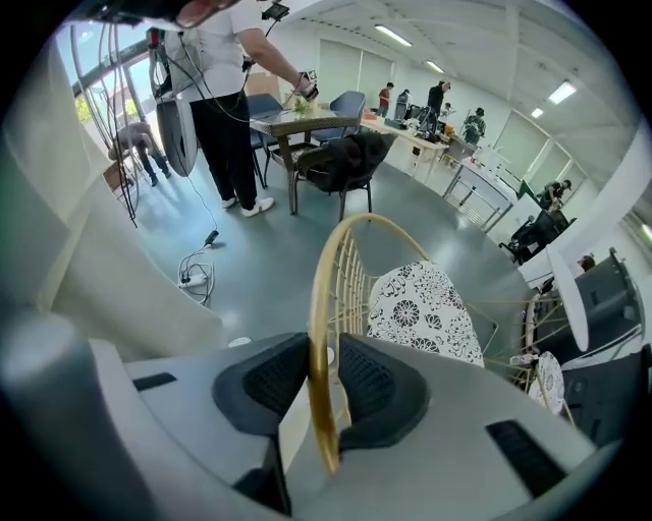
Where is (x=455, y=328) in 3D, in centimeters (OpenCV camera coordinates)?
(34.1, 17.9, 31.2)

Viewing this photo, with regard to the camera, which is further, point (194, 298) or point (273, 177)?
point (273, 177)

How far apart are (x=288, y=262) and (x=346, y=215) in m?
0.615

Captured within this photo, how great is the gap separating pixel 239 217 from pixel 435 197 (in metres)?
2.062

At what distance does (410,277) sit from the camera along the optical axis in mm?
370

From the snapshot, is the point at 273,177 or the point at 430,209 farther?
the point at 273,177

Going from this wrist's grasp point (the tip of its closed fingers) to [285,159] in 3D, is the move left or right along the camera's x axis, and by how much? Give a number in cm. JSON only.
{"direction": "left", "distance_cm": 25.0}

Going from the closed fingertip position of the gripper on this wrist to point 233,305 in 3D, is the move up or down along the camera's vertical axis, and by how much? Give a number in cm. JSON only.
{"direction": "down", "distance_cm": 22.4}

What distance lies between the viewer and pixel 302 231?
112.5cm

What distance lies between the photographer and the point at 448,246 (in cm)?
111.8

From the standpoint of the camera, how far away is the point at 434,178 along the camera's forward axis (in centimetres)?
242.6

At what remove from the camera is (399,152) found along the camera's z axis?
2.878 m

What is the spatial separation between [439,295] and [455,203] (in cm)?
194.8

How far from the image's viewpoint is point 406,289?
358mm

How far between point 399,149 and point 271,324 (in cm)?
424.5

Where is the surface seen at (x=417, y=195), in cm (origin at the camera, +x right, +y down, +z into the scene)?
(100.8, -70.2, 147.6)

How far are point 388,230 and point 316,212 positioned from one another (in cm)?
60.5

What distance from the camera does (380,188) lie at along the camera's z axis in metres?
1.488

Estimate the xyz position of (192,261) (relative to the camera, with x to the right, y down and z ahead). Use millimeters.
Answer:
(-1015, 9, 962)

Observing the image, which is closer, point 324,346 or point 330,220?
point 324,346

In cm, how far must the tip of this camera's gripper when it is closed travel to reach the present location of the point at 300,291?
80.9

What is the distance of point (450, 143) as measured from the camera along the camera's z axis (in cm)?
267.7

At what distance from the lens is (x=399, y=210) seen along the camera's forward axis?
4.318 feet

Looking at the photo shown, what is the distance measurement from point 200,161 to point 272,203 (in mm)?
2142

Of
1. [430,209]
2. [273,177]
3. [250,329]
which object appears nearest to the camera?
[250,329]

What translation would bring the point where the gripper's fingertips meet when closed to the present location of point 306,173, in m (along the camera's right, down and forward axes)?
(-0.095, -0.513, 0.649)

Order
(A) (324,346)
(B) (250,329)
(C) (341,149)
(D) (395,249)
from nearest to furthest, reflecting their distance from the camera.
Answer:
1. (A) (324,346)
2. (C) (341,149)
3. (B) (250,329)
4. (D) (395,249)
